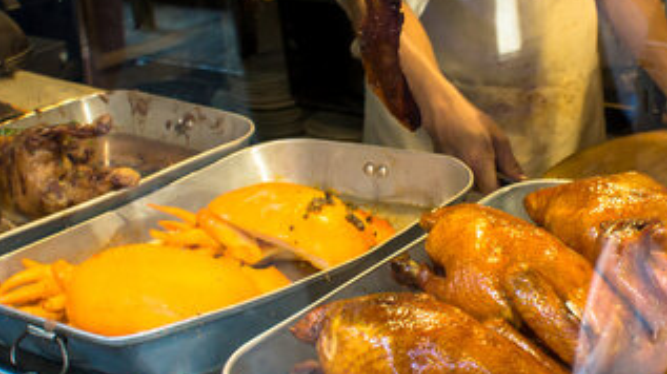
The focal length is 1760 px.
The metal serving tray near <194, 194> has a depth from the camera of 5.4 feet.
